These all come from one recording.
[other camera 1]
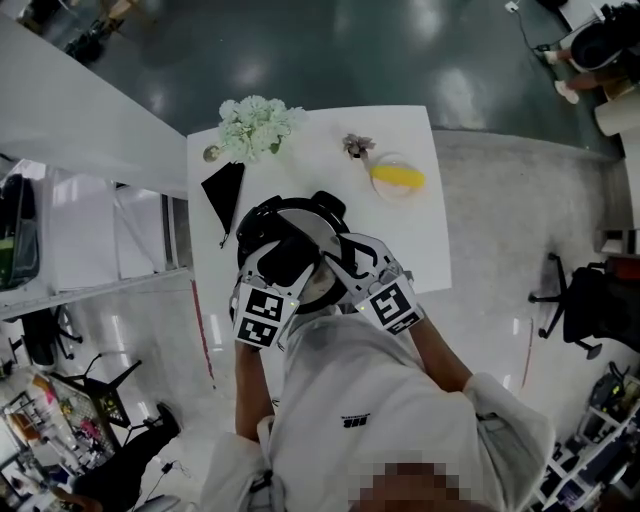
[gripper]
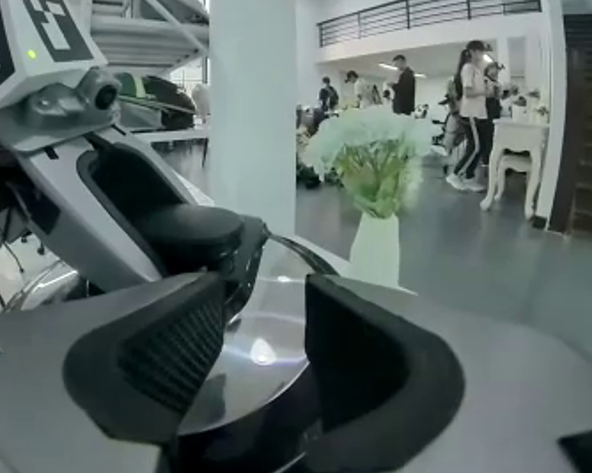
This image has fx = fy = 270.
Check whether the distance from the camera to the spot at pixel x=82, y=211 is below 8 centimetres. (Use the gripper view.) no
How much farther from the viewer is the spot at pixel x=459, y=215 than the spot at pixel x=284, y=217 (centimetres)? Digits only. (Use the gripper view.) 115.0
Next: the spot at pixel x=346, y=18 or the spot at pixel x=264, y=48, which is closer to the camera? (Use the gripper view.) spot at pixel x=264, y=48
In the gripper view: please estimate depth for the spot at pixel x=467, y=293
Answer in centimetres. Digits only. 140.3
